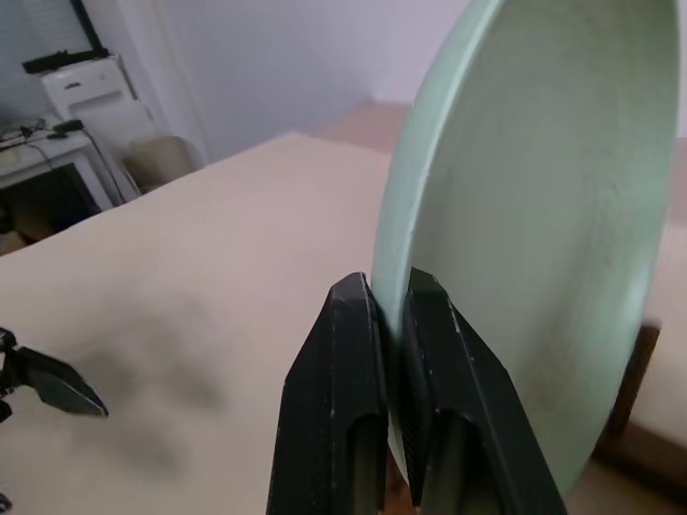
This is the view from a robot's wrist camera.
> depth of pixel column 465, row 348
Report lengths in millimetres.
Approximately 67 mm.
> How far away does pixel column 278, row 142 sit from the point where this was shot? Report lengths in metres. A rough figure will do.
That's 0.79 m.
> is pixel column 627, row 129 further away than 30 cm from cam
no
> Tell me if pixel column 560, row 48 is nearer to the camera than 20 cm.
yes
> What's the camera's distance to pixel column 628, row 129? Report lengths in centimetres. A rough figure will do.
I'd say 16 cm.
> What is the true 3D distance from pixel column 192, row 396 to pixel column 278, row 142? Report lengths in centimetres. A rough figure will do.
It's about 57 cm.
